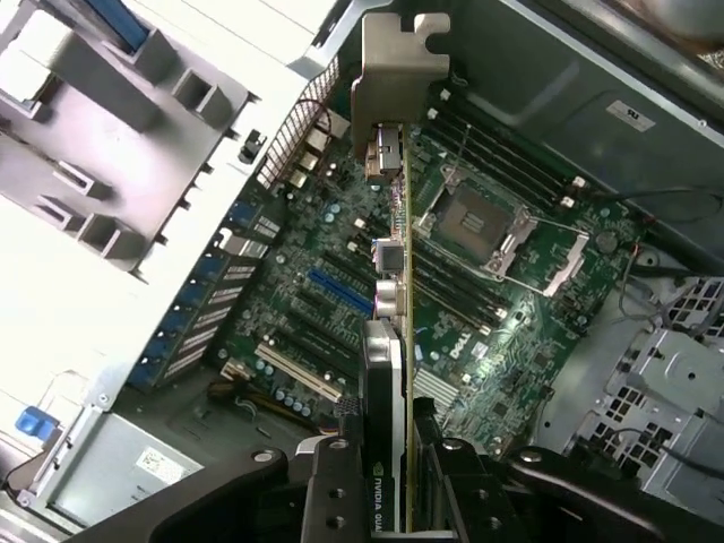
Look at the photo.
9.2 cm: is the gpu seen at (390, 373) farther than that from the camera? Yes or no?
Yes
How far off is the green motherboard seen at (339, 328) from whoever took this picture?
About 40.7 cm
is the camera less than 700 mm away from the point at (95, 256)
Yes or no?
Yes
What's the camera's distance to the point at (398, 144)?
About 14.4 cm
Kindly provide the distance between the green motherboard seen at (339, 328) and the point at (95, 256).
About 24.4 cm
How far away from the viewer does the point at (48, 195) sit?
About 41.5 cm
